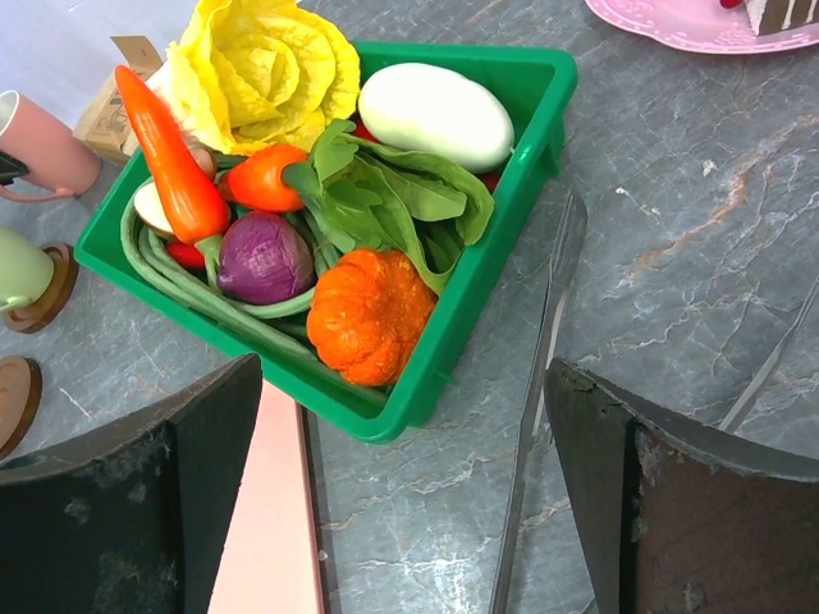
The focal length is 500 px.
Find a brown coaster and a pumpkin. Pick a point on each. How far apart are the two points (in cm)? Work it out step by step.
Brown coaster: at (30, 319), depth ≈ 53.0 cm
Pumpkin: at (374, 303), depth ≈ 26.6 cm
Offset in the image plane ≈ 38.6 cm
Depth offset = 53.0 − 26.6 = 26.4 cm
Total distance = √(offset in the image plane² + depth offset²) = √(38.6² + 26.4²) = 46.8 cm
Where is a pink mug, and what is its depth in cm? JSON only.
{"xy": [64, 166], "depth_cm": 56.4}
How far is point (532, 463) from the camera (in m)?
0.273
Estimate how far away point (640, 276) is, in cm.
28.5
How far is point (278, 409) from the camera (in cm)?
35.3
